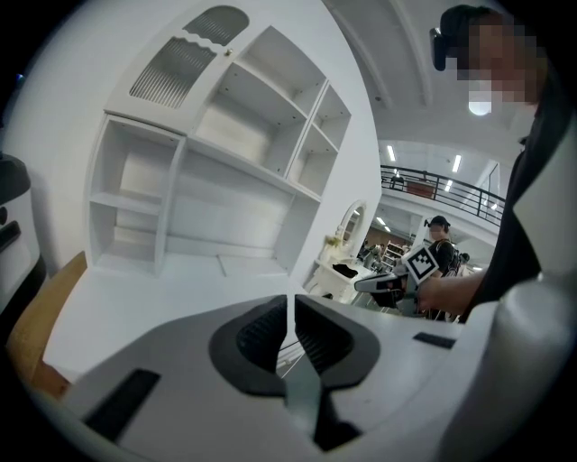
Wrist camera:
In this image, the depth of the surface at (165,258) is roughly 0.49 m.
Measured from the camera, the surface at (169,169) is 0.44 m away.
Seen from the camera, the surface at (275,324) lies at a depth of 0.09 m.
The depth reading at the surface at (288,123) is 0.59 m.
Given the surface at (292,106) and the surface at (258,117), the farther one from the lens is the surface at (258,117).
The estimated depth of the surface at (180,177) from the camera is 0.50 m.
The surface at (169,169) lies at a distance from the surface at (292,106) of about 0.59 m.
